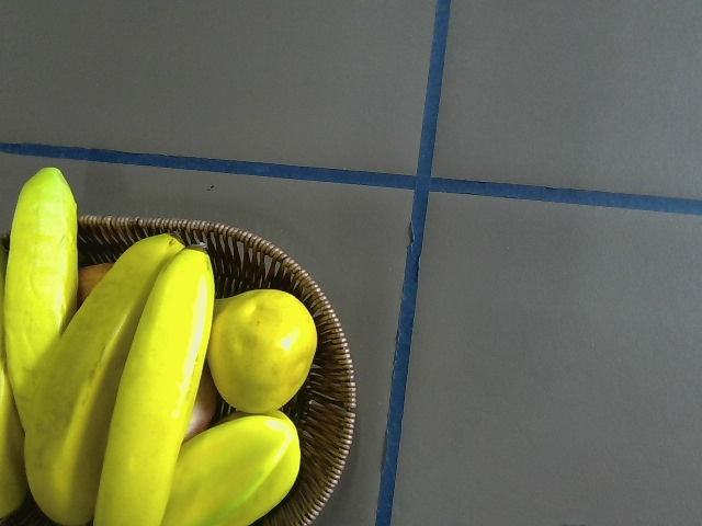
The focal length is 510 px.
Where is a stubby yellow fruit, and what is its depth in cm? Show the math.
Location: (261, 347)
Endpoints: (262, 289), (262, 412)
Size in pixels = 412 - 289 = 123 px
Real size ≈ 7.4 cm
Depth = focal length * real size / size in pixels = 510 * 7.4 / 123 = 30.7 cm
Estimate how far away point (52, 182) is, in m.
0.330
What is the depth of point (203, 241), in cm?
34.8
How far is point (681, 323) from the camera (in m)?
0.335
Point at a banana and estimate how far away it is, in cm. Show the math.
Location: (159, 382)
Endpoints: (120, 379), (194, 398)
Size in pixels = sqrt((194 - 120)^2 + (398 - 379)^2) = 76 px
Real size ≈ 4.0 cm
Depth = focal length * real size / size in pixels = 510 * 4.0 / 76 = 26.8 cm
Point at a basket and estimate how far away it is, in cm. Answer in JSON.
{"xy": [247, 262], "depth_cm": 35.3}
